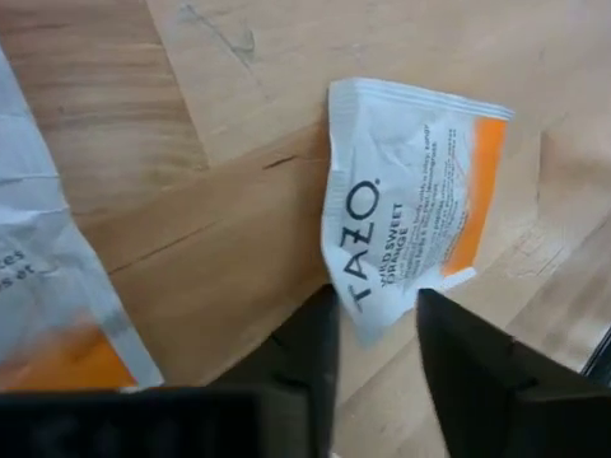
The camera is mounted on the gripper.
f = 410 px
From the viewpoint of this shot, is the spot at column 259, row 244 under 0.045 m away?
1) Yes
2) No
2)
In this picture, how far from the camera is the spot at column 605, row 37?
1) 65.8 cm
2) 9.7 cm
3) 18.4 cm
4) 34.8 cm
3)
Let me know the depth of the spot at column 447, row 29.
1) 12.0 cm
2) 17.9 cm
1)
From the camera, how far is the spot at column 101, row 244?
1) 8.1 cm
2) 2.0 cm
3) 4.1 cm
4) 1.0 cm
1)
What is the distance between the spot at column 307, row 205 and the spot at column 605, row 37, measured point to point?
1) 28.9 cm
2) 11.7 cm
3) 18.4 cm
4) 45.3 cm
3)
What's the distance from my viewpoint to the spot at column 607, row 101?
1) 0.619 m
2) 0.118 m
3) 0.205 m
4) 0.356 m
3)
